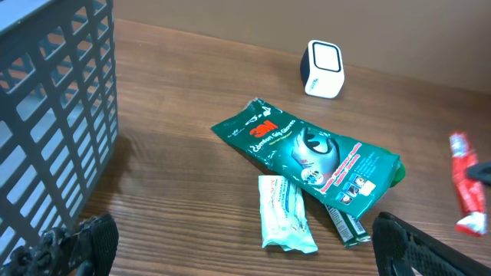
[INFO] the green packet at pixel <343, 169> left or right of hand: right
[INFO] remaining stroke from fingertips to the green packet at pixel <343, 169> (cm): 23.8
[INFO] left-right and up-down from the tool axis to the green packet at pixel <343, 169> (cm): 14.2 to the right, then 13.0 down
